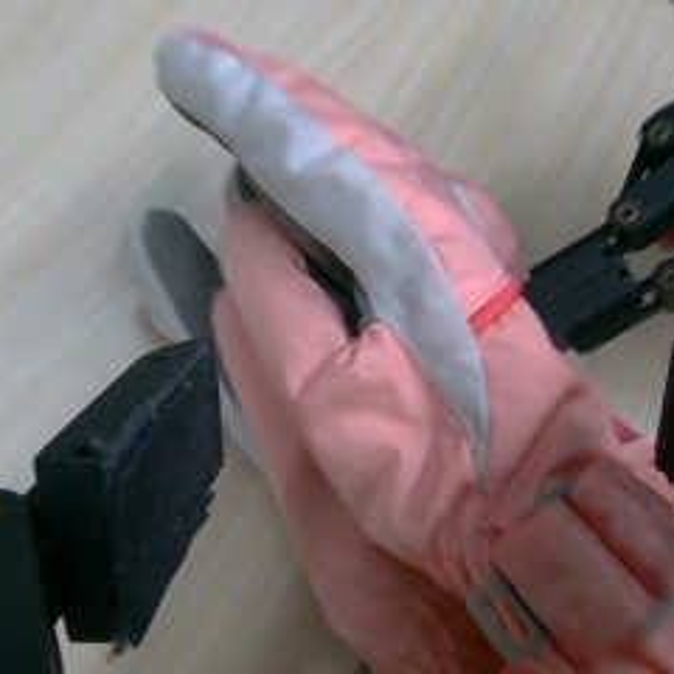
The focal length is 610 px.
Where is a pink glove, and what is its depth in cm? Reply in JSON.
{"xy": [509, 554], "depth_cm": 11.4}
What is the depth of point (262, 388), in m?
0.140
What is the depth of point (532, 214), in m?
0.247
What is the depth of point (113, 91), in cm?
22.3
